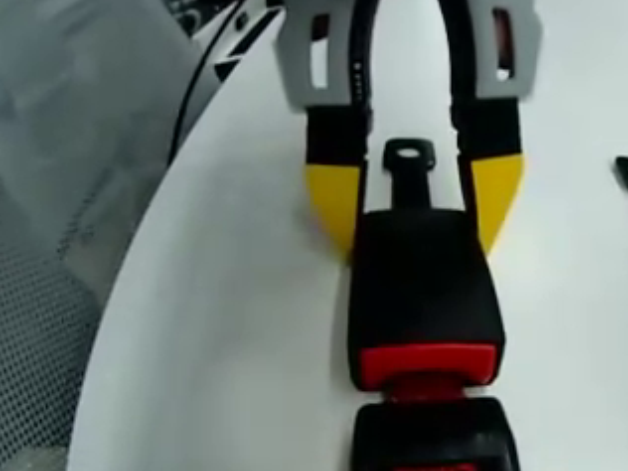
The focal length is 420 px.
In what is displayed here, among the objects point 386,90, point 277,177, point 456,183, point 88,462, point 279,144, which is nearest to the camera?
point 88,462

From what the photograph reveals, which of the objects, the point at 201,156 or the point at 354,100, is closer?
the point at 354,100

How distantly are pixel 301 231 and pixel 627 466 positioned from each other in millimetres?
171

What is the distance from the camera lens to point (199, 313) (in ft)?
0.592

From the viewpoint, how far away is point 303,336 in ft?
0.529

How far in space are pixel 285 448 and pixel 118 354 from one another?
0.307 ft

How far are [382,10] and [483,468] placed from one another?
492 millimetres

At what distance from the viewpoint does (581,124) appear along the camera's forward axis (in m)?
0.238

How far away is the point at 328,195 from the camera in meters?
0.160

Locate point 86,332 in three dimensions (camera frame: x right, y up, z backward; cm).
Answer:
(-12.9, -4.6, -20.5)

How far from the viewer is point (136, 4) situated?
282 millimetres

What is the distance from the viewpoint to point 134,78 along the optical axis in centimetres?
29.0

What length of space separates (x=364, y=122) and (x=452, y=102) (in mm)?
33

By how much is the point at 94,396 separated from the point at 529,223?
0.218 meters

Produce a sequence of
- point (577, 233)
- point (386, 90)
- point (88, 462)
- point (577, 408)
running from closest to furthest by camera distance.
1. point (577, 408)
2. point (88, 462)
3. point (577, 233)
4. point (386, 90)

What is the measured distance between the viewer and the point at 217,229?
0.707ft

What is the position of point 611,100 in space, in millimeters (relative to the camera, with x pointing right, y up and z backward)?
(223, 120, -261)

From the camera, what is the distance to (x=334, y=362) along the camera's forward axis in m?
0.151

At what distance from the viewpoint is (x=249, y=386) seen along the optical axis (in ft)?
0.495

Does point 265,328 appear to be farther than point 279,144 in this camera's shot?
No

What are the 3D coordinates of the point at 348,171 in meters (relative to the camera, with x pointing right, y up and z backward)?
(0.012, 0.023, -0.154)

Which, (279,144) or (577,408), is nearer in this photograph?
(577,408)

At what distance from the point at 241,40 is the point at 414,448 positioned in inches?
31.15
